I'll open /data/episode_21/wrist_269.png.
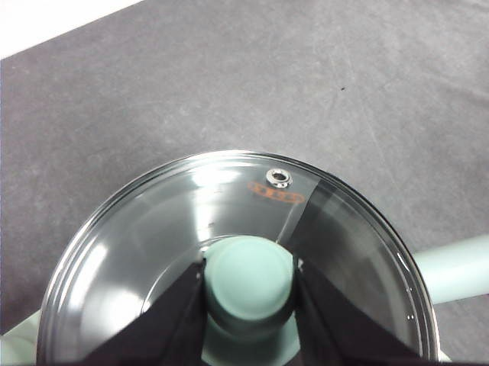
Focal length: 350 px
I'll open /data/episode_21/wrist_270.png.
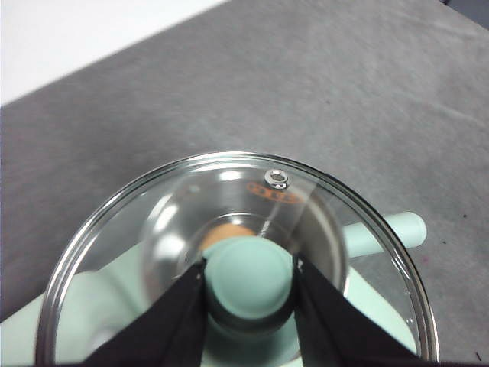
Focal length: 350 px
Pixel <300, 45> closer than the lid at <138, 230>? No
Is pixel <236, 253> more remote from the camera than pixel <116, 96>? No
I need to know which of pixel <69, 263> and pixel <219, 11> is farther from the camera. Probably pixel <219, 11>.
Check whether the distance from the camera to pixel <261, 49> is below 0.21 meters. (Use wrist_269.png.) No
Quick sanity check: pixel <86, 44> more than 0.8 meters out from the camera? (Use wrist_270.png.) No
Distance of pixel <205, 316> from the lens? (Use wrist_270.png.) 0.112 meters from the camera.
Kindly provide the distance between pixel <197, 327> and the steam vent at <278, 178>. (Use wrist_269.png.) 0.097 meters or so.
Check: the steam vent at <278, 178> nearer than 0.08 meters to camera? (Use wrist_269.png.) No
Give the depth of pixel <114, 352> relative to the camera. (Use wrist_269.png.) The camera is 0.070 meters from pixel <114, 352>.
